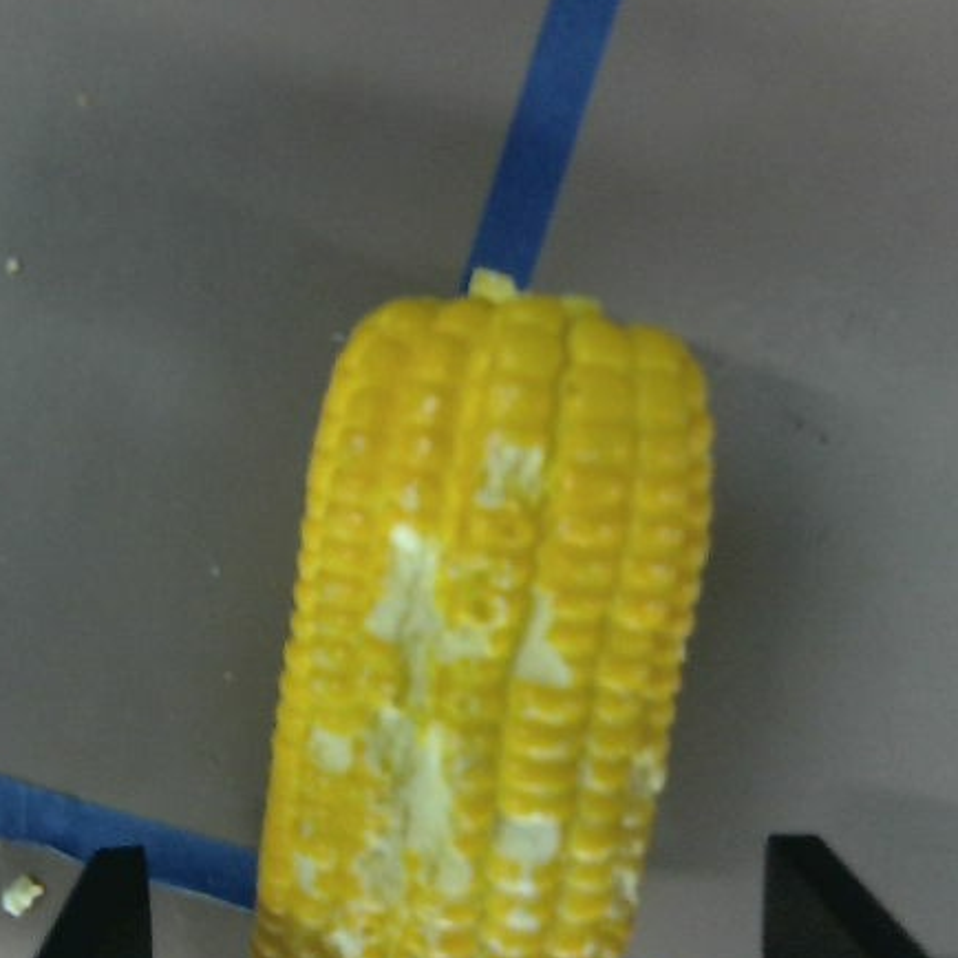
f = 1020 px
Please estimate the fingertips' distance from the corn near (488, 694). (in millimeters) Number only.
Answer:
59
